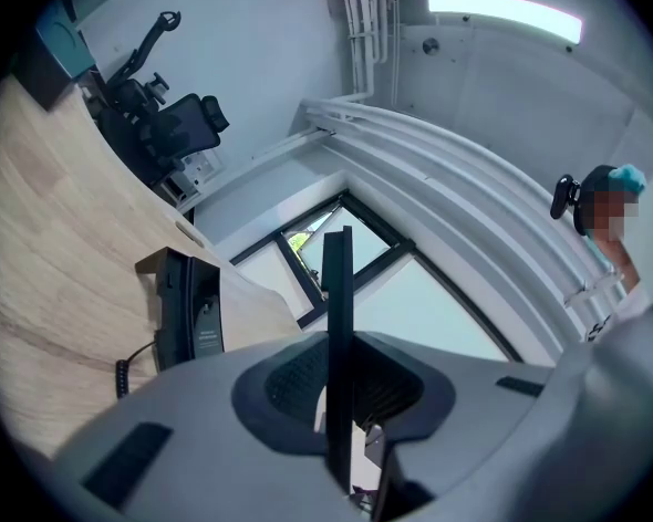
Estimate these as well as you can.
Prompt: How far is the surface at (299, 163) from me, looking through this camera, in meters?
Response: The camera is 1.695 meters from the surface at (299, 163).

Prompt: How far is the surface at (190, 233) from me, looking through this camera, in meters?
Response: The camera is 0.409 meters from the surface at (190, 233).

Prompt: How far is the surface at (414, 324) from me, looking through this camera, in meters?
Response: The camera is 1.040 meters from the surface at (414, 324).

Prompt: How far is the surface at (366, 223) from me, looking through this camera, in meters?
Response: The camera is 1.430 meters from the surface at (366, 223).

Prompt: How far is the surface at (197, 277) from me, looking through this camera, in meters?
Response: The camera is 0.225 meters from the surface at (197, 277).

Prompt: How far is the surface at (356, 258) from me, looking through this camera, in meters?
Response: The camera is 1.457 meters from the surface at (356, 258).

